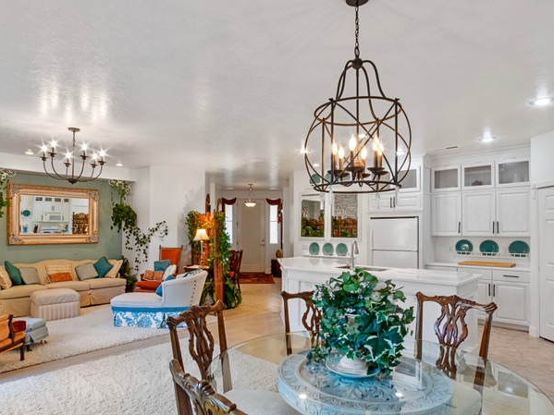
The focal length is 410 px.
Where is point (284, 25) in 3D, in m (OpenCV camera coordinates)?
(0.03, -1.03, 2.28)

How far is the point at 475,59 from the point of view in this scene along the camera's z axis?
281 cm

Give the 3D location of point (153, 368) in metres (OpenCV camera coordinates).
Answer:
(-1.25, 1.61, 4.00)

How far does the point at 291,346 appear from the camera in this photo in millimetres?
2801

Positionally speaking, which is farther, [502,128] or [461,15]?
[502,128]

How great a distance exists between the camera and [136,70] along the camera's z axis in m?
2.90

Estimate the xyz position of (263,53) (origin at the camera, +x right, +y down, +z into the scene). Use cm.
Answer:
(-10, -101, 263)

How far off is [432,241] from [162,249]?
15.6 ft

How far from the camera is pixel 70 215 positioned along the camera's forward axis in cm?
760

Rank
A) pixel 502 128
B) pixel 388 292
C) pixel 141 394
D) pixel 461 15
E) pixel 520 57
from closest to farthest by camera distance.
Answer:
pixel 388 292 < pixel 461 15 < pixel 520 57 < pixel 141 394 < pixel 502 128

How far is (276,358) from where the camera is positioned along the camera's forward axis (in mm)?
2511

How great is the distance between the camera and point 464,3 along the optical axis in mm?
2075

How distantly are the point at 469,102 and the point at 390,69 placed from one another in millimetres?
1233

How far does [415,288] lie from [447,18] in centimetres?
271

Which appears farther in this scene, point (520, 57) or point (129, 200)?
point (129, 200)

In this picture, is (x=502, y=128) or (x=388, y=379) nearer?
(x=388, y=379)

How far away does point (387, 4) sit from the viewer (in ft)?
6.80

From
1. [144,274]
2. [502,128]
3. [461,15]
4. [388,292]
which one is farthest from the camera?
[144,274]

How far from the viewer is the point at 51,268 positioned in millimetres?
7003

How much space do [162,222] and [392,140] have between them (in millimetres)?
4467

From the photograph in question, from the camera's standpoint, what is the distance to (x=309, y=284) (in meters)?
4.98

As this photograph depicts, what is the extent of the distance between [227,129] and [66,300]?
152 inches

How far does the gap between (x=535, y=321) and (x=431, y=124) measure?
293 cm
